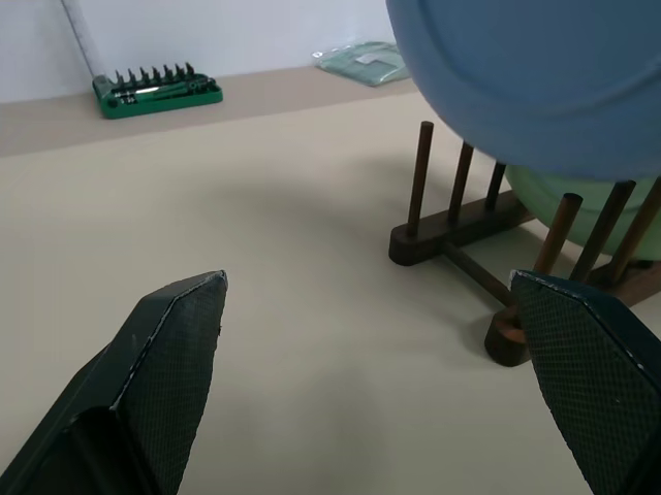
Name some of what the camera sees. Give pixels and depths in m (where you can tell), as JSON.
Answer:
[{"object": "rack", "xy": [453, 233], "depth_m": 0.283}, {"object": "blue plate", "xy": [538, 83]}]

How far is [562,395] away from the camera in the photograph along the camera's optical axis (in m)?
0.080

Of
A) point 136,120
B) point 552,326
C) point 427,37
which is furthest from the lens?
point 136,120

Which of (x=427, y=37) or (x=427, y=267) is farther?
(x=427, y=267)

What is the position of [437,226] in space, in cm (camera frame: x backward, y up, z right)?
(-28.6, 1.6, 7.5)

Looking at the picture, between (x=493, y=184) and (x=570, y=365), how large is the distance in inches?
9.44

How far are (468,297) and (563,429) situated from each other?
0.582ft

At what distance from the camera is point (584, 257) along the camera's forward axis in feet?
0.675

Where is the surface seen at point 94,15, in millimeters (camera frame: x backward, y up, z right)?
(-534, 311, -313)

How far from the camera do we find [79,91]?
574mm

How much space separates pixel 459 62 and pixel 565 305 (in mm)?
133

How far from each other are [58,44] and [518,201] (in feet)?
1.966

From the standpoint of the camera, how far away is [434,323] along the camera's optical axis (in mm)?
235

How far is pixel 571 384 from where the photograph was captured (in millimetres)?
76

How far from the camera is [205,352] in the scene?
84 mm

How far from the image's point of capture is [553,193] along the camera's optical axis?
251 mm

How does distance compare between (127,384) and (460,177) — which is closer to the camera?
(127,384)

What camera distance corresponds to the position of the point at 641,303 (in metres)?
0.251
